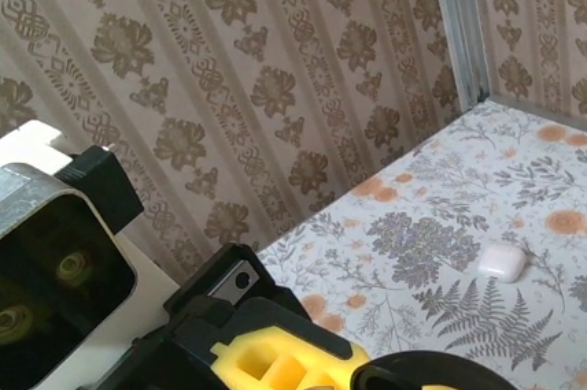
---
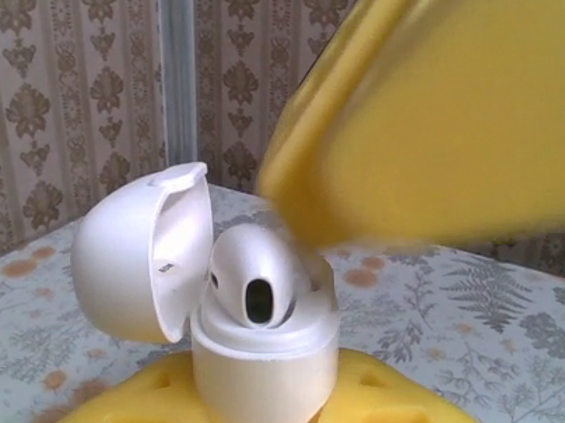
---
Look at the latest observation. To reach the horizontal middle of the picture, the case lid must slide right.
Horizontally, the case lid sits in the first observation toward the right.
